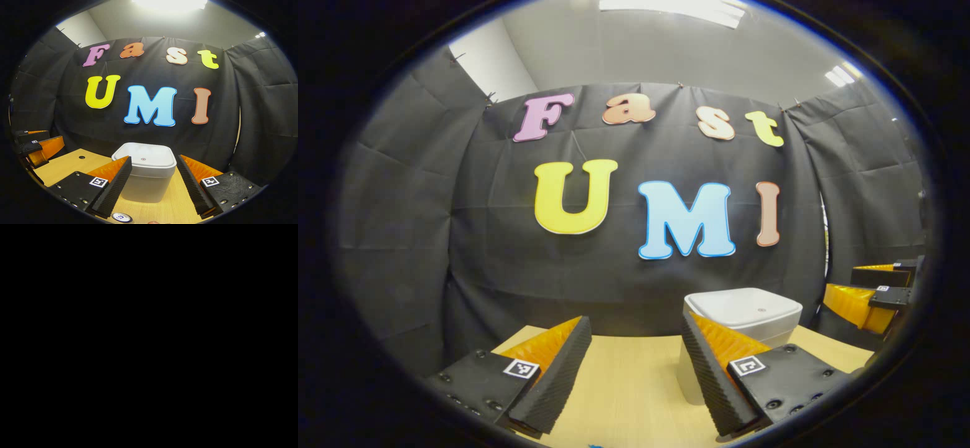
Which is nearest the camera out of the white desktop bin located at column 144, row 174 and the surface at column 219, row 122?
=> The white desktop bin located at column 144, row 174
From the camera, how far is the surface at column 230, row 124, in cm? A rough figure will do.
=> Roughly 59 centimeters
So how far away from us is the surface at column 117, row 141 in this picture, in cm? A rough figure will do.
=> Roughly 68 centimeters
